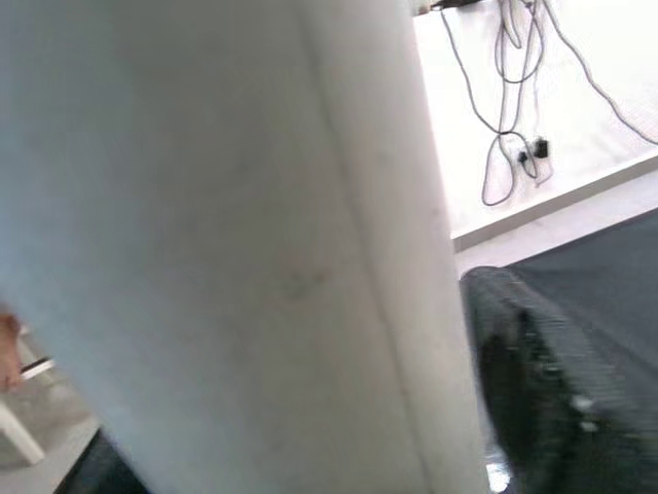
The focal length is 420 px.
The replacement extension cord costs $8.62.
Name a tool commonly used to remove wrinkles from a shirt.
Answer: An iron
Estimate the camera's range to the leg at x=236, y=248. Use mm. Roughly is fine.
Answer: Estimated at 49 mm.
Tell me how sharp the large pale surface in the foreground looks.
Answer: Blurry and out of focus
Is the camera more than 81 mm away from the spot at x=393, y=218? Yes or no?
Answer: no
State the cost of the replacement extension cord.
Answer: $8.62
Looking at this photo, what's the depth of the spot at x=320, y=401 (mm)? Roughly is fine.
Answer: Roughly 61 mm from the viewpoint.
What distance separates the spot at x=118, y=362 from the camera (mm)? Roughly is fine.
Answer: About 55 mm from the camera.
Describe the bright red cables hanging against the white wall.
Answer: The cables are grey, not red.
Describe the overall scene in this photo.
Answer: A large, blurry, pale surface with a thin dark line running along it fills much of the view. To the right, tangled grey cables hang against a white wall above dark, fabric-like material. At the left edge, a bit of skin and some pale bar-like shapes are partly visible.
